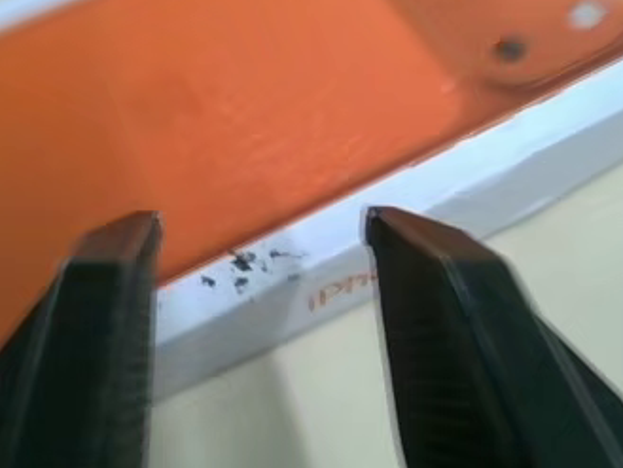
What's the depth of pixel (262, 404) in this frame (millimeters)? Somewhere near 143 millimeters.
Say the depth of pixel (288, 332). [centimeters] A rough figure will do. About 14 centimeters.
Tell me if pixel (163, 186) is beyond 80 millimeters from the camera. Yes.
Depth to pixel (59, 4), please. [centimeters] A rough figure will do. Estimated at 15 centimeters.
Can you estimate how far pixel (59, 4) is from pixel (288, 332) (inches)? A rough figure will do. I get 3 inches.
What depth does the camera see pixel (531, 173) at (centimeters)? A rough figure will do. The depth is 14 centimeters.
